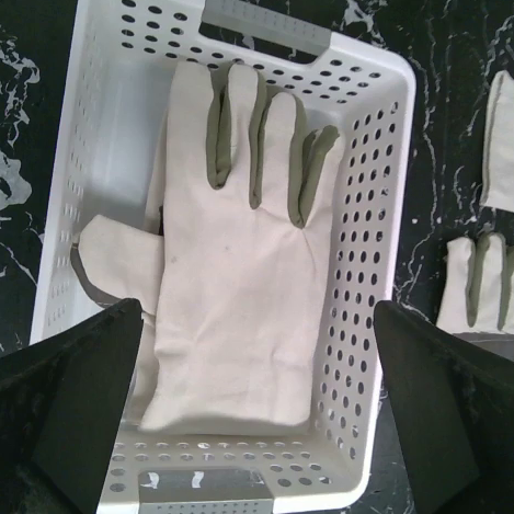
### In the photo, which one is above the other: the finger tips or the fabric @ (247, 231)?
The fabric @ (247, 231) appears above the finger tips in the photo.

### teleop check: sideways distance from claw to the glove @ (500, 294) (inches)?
Maybe 8.8 inches right.

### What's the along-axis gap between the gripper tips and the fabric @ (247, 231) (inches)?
Estimated 5.3 inches.

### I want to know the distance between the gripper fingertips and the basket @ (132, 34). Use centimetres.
The gap is 22.1 centimetres.

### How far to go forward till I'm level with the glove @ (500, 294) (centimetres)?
Approx. 14.9 centimetres.

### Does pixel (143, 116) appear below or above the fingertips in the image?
Pixel (143, 116) appears above the fingertips in the image.

